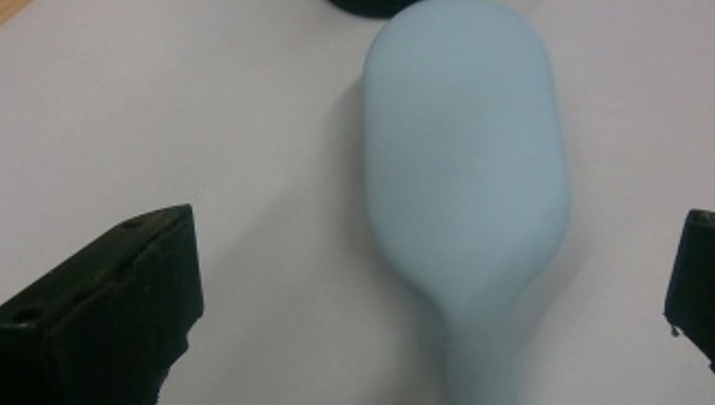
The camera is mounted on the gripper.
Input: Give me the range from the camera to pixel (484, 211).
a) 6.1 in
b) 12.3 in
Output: a
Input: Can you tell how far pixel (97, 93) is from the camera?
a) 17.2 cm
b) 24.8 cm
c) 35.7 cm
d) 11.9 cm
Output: b
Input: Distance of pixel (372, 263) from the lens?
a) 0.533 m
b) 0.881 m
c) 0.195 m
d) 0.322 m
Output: c
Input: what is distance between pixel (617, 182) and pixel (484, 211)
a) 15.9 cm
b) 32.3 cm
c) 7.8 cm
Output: c
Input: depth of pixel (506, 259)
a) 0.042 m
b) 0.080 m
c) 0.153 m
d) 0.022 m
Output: c
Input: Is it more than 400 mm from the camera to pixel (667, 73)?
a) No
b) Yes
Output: a
